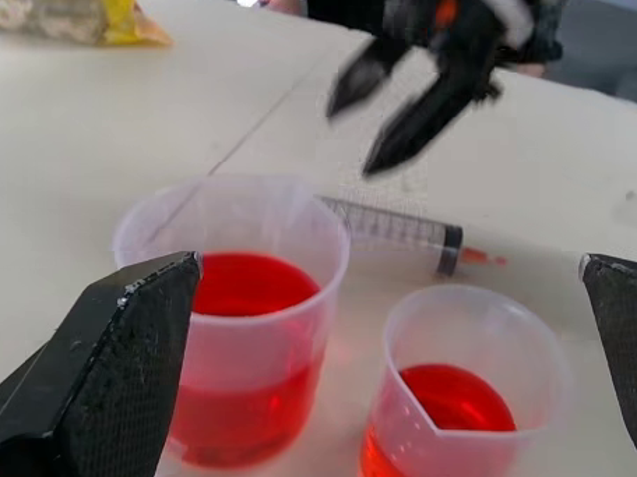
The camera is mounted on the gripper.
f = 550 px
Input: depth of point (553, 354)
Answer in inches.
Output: 8.9 inches
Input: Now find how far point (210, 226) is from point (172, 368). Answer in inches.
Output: 7.2 inches
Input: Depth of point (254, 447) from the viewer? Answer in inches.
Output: 9.6 inches
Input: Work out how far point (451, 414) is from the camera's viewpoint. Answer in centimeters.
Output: 25.5 centimeters
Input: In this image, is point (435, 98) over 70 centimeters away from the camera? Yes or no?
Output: no
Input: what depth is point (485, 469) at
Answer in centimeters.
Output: 20.7 centimeters
